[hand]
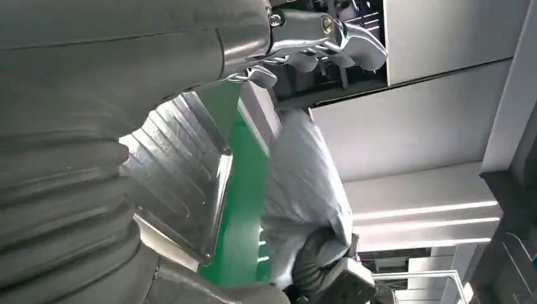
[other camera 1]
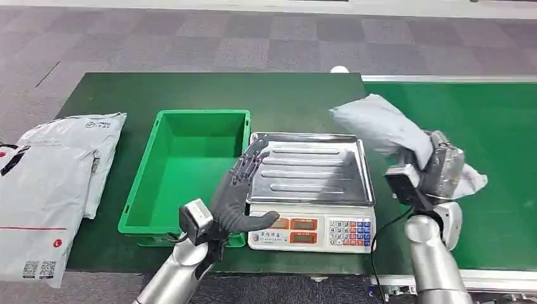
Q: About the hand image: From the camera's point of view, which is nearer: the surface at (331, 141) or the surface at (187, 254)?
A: surface at (187, 254)
